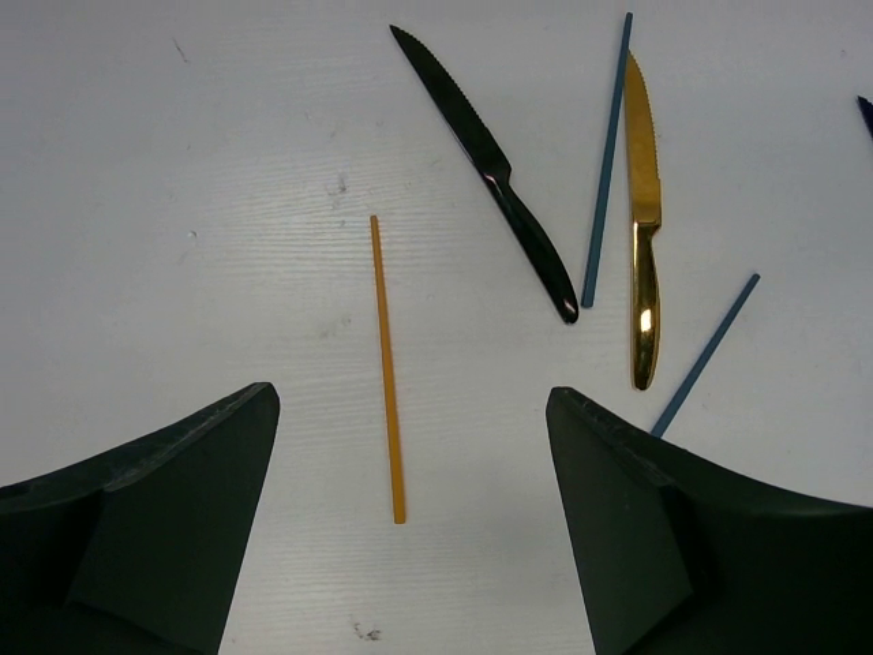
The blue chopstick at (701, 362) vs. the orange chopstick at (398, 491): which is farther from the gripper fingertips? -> blue chopstick
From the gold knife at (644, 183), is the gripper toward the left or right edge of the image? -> left
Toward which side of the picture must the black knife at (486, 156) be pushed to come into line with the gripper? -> left
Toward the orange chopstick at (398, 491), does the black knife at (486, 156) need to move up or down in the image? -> down
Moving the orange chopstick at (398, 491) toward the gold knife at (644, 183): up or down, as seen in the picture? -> up
